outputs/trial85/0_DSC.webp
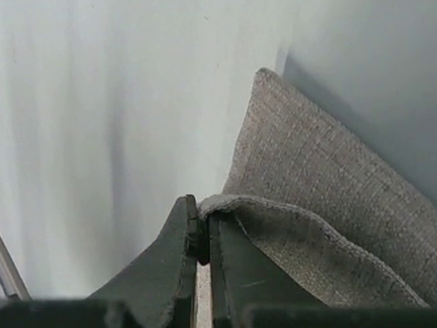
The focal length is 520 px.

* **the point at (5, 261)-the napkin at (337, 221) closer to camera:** the napkin at (337, 221)
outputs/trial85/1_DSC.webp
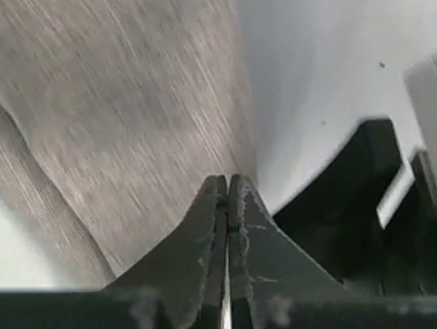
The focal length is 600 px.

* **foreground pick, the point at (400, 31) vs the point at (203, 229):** the point at (203, 229)
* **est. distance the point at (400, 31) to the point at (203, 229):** 235 mm
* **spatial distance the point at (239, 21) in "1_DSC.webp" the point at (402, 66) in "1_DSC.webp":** 147 mm
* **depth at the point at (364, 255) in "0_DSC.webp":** 133 mm
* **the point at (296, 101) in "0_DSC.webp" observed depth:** 146 mm
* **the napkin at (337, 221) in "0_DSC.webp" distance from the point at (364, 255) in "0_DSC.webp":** 13 mm
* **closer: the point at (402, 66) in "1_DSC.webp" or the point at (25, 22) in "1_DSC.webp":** the point at (25, 22) in "1_DSC.webp"
